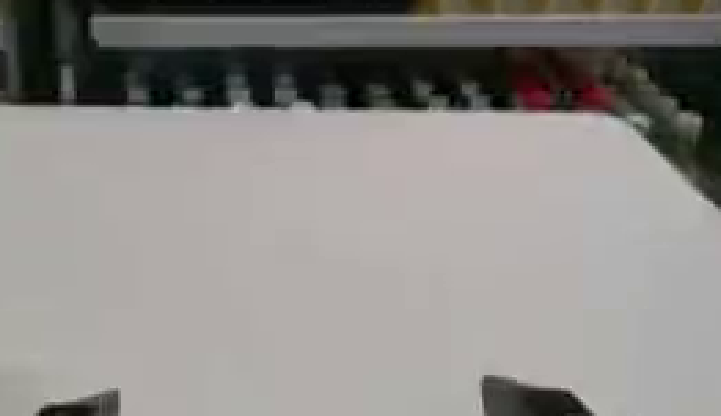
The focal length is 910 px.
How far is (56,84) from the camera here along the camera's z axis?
1.089m

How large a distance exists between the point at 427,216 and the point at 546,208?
79mm

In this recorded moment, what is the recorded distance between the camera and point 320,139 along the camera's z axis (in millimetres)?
662

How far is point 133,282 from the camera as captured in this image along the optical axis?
0.469 meters

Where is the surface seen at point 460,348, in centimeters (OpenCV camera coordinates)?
(4.7, 6.6, 43.7)

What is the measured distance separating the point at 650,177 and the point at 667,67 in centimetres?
91.1

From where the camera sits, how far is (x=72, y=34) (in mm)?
1092

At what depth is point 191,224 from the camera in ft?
1.746

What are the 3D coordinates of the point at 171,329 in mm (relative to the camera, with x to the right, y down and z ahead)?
(-91, 58, 432)

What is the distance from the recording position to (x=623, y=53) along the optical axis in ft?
5.014

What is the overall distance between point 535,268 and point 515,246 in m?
0.026

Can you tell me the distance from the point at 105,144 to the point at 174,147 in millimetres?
49

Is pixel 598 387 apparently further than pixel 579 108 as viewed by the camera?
No

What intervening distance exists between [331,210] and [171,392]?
19.8 centimetres

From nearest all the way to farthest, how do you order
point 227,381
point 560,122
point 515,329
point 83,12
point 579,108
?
point 227,381 → point 515,329 → point 560,122 → point 83,12 → point 579,108

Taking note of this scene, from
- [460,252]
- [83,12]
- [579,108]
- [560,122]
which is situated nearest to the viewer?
[460,252]

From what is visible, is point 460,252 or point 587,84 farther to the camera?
point 587,84

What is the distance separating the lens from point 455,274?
50.4 cm

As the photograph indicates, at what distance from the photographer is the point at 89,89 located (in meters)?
1.156

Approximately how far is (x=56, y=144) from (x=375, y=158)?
0.734 feet

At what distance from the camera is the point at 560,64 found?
144.4 cm

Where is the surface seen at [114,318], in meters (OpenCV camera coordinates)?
(-0.121, 0.054, 0.438)

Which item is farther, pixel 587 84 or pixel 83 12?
pixel 587 84
